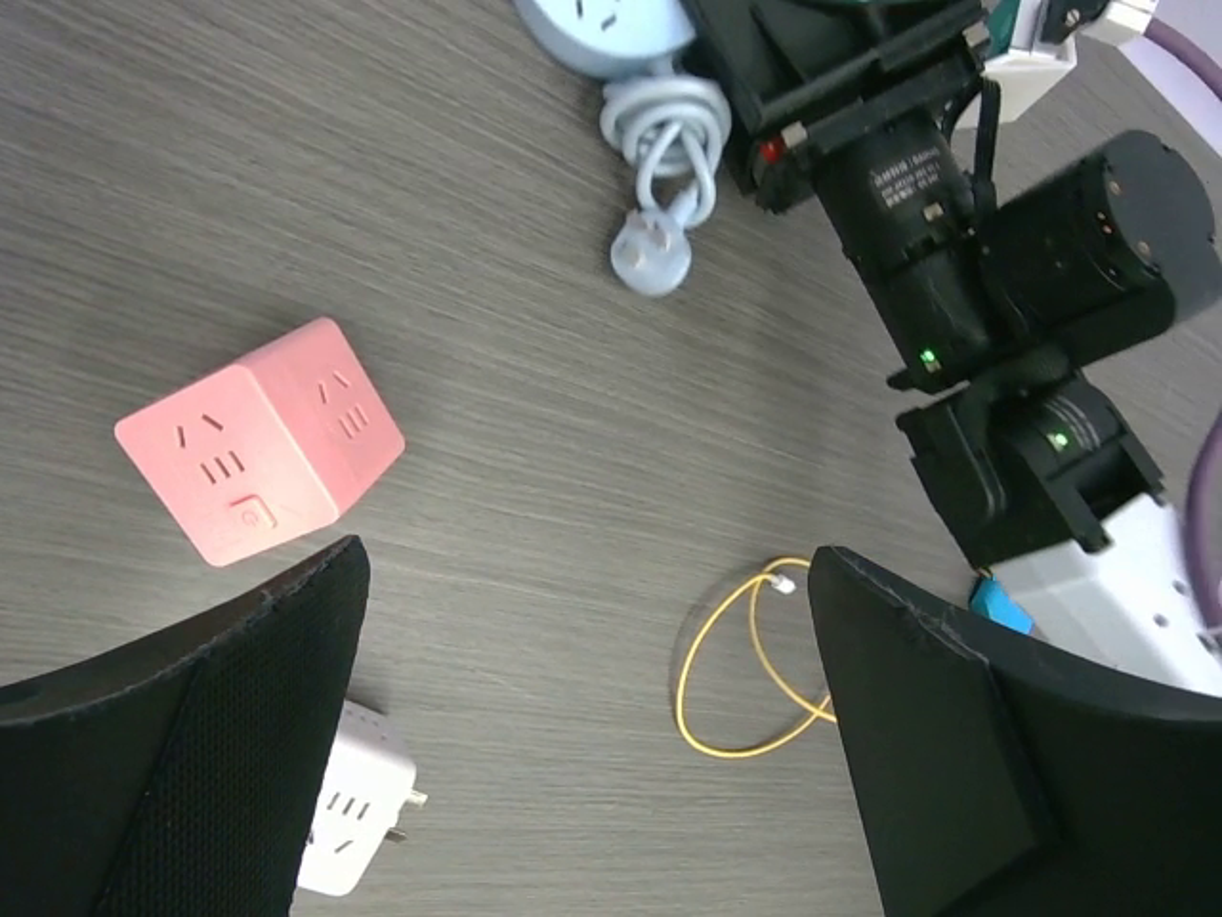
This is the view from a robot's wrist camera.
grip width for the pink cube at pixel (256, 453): 8 centimeters
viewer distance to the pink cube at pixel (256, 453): 24 centimeters
